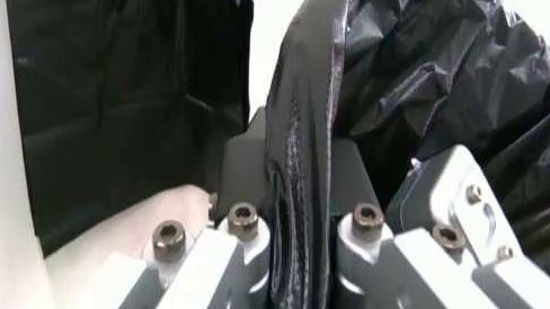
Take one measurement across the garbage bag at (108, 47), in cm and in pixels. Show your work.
Real size ≈ 25.1 cm
Edge pixels: (14, 64), (250, 23)
Apparent size = sqrt((250 - 14)^2 + (64 - 23)^2) = 240 px
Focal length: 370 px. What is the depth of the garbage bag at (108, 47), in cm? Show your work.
Depth = focal length * real size / apparent size = 370 * 25.1 / 240 = 38.7 cm
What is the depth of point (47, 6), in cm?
36.9
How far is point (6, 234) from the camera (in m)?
0.437
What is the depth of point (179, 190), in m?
0.566
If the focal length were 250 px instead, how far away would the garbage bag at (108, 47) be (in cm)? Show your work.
Depth = focal length * real size / apparent size = 250 * 25.1 / 240 = 26.1 cm
